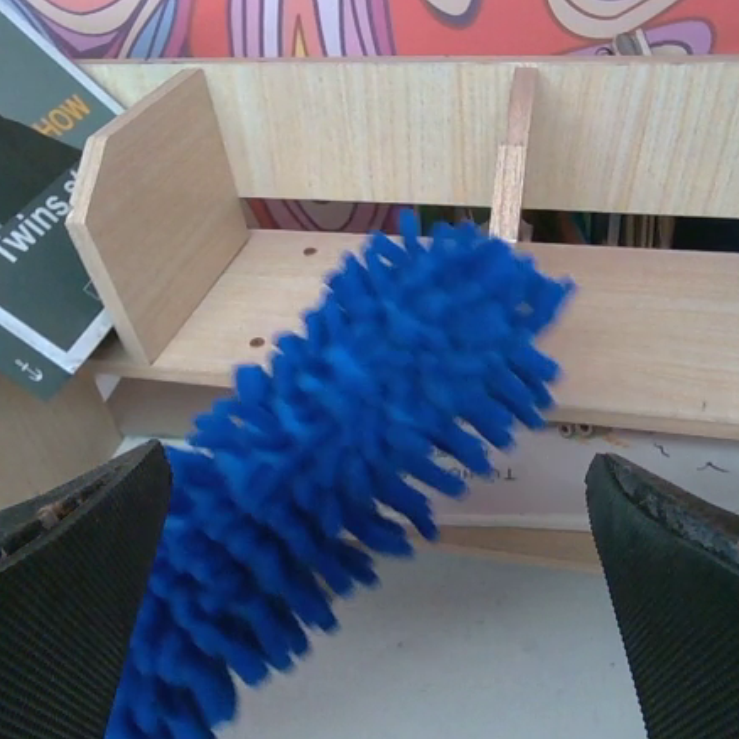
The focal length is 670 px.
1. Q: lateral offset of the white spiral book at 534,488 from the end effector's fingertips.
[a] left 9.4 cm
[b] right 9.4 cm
b
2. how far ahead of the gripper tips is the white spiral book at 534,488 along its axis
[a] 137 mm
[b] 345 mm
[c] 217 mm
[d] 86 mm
a
